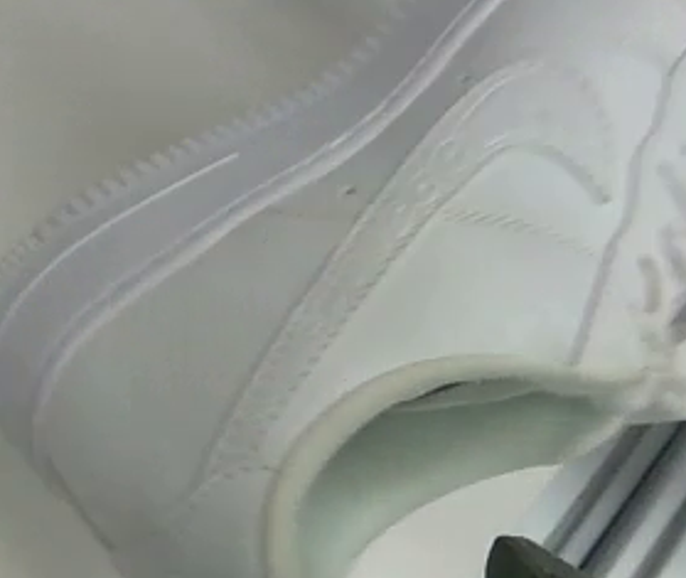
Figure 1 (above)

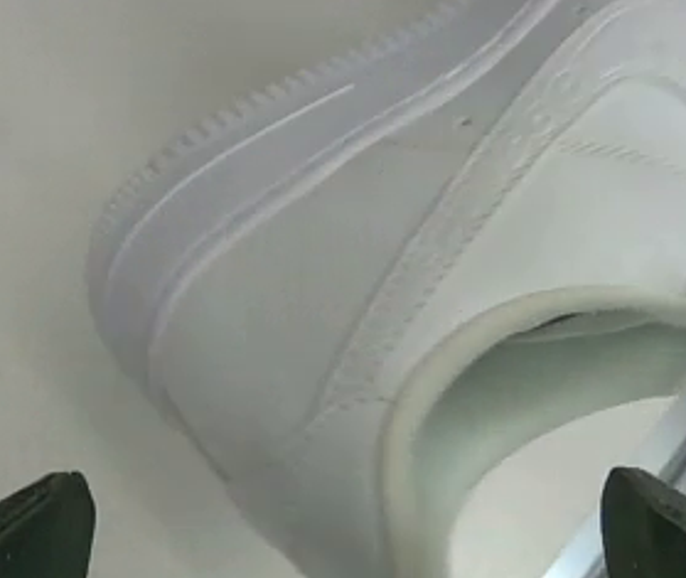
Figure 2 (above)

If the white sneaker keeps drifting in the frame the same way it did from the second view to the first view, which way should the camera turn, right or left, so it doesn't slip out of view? Left
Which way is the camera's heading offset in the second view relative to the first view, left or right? Left
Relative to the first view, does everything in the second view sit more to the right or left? Right
